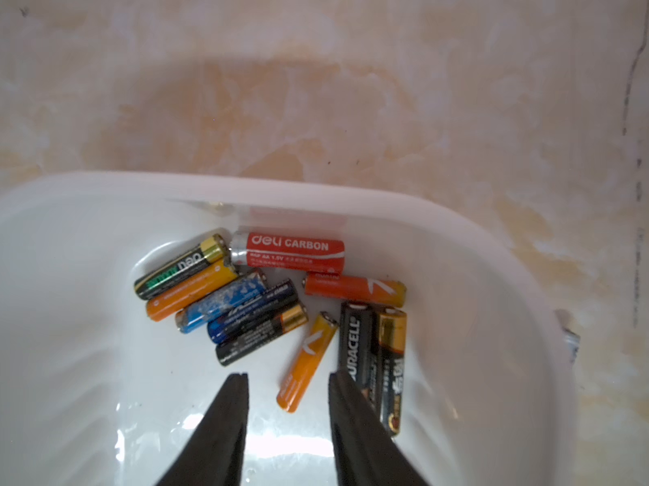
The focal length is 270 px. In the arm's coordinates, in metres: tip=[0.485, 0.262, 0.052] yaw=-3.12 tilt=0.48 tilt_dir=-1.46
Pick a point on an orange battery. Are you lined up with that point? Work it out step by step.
Orange battery: pixel (324, 328)
Spot straight below the gripper: (290, 355)
Offset right in the image ≈ 0.016 m
Offset up in the image ≈ 0.014 m
Image right, in the arm's axes = (cos(yaw), sin(yaw)) = (cos(-3.12), sin(-3.12)) = (-1.000, -0.022)
Image up, in the arm's axes = (-sin(yaw), cos(yaw)) = (0.022, -1.000)
Move = offset right × image right + offset up × image up = 0.016 × (-1.000, -0.022) + 0.014 × (0.022, -1.000) = (-0.016, -0.014) m
New position = tip + move = (0.485, 0.262) + (-0.016, -0.014) = (0.469, 0.248) m
Length of the move = √((-0.016)² + (-0.014)²) = 0.021 m
Lined up (within 0.02 m)? 0.021 ≥ 0.02, so no
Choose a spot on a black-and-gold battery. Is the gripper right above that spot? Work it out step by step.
Black-and-gold battery: pixel (211, 250)
Spot straight below the gripper: (290, 355)
Offset right in the image ≈ -0.034 m
Offset up in the image ≈ 0.047 m
Image right, in the arm's axes = (cos(yaw), sin(yaw)) = (cos(-3.12), sin(-3.12)) = (-1.000, -0.022)
Image up, in the arm's axes = (-sin(yaw), cos(yaw)) = (0.022, -1.000)
Move = offset right × image right + offset up × image up = -0.034 × (-1.000, -0.022) + 0.047 × (0.022, -1.000) = (0.035, -0.046) m
New position = tip + move = (0.485, 0.262) + (0.035, -0.046) = (0.520, 0.216) m
Length of the move = √(0.035² + (-0.046)²) = 0.058 m
Lined up (within 0.02 m)? 0.058 ≥ 0.02, so no
